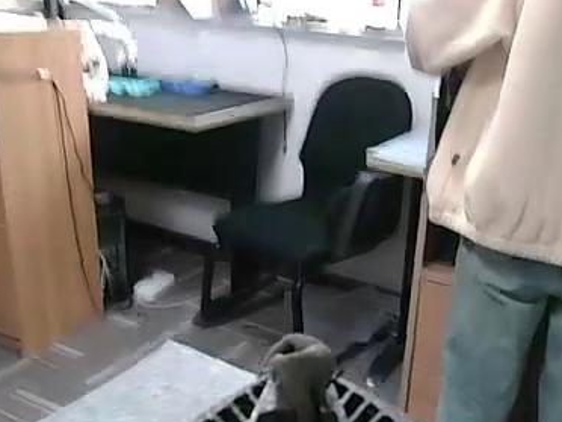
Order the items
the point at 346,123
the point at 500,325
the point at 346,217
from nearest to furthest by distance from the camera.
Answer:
the point at 500,325 < the point at 346,217 < the point at 346,123

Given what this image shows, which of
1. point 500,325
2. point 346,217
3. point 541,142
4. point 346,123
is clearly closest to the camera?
point 541,142

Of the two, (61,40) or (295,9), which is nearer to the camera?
(61,40)

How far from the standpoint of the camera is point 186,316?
7.604 ft

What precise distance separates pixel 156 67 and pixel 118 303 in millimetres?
873

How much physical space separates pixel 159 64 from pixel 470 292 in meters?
1.826

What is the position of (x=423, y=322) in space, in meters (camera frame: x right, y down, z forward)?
(0.290, 0.227, 1.372)

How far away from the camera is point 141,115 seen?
211.7 cm

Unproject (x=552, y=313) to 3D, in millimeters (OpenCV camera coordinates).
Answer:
(425, 160, 1043)

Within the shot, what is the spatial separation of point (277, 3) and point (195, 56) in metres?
0.383

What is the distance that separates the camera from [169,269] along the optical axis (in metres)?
2.629

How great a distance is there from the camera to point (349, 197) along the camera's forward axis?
1.819m

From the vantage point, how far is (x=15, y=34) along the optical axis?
1.864m

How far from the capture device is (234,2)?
2384 millimetres

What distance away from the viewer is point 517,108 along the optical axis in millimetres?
909

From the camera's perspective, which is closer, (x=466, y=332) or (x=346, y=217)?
(x=466, y=332)

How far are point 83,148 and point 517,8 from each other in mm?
1517

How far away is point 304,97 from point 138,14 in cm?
70.5

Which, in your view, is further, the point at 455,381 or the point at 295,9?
the point at 295,9

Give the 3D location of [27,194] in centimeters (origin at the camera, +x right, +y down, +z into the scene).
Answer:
(-70.2, -4.3, 199.8)

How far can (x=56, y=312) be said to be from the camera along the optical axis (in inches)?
85.50

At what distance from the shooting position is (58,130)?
2.038 m

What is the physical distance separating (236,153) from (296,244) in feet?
2.358
